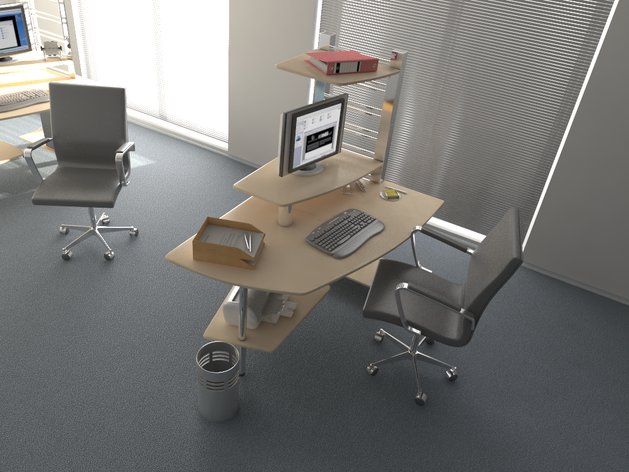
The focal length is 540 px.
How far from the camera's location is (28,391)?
9.26 feet

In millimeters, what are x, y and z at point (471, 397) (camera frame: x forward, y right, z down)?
(3069, 884, 908)

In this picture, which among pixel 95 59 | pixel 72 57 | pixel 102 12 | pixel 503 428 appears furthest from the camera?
pixel 95 59

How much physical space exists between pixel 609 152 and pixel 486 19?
3.87 ft

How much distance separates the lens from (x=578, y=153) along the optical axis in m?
3.64

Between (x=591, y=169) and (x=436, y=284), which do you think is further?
(x=591, y=169)

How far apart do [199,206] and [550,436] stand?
2.99 meters

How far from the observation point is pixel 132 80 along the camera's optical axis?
218 inches

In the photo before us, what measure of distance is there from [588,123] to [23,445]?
3.71 metres

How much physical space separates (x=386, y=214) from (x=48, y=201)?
81.7 inches

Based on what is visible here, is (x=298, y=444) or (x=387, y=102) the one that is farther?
(x=387, y=102)

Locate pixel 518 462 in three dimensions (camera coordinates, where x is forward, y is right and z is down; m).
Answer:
(2.75, 1.03, 1.14)

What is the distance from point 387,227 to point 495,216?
1.50 metres

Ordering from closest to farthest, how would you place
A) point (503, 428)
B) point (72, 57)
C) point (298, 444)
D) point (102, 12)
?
1. point (298, 444)
2. point (503, 428)
3. point (72, 57)
4. point (102, 12)

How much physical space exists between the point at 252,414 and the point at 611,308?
8.73ft

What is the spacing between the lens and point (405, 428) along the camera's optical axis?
112 inches

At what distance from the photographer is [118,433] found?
2670mm

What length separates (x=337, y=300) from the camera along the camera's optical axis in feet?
12.0

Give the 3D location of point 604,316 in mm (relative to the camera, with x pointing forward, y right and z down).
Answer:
(3771, 2009, 559)

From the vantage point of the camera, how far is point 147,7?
5007 millimetres

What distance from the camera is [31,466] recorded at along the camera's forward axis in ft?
8.17

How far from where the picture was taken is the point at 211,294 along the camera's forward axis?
11.7 feet

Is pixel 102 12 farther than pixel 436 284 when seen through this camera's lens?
Yes
